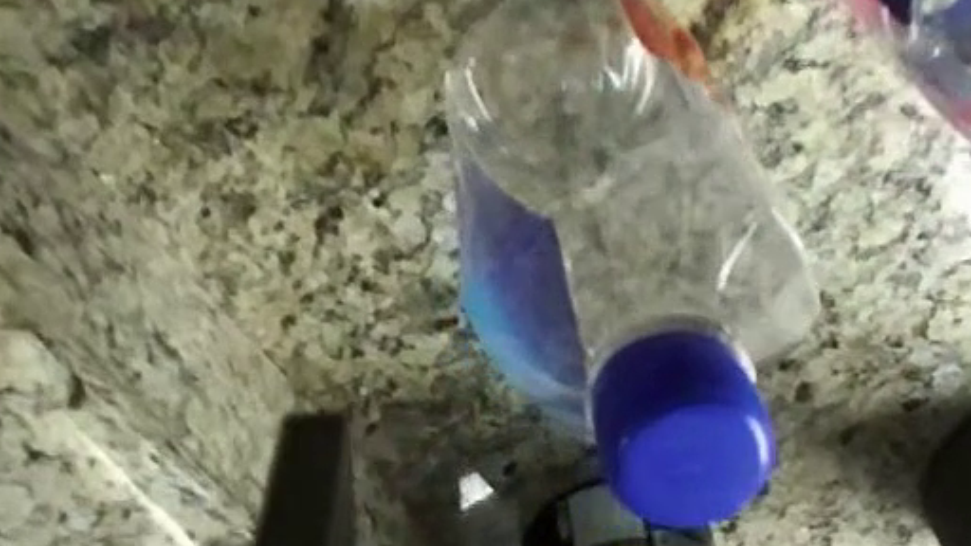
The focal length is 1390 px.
**How broad is the blue cap seen at [683, 425] (cm)? Answer in JSON.**
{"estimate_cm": 2.9}

**How far from the camera would you say the blue cap seen at [683, 425] is (cm)? Answer in JSON.**
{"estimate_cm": 23.4}

